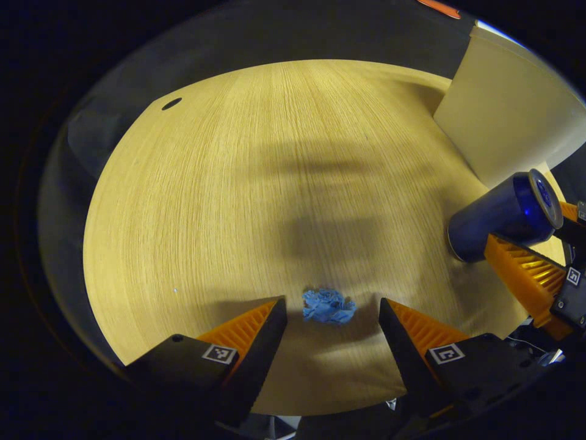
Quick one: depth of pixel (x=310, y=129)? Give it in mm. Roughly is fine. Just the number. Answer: 239
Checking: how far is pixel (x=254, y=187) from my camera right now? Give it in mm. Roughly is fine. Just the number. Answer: 207
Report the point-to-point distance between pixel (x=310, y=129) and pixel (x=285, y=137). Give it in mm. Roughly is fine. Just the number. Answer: 36
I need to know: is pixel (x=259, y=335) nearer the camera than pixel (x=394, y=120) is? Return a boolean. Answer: true
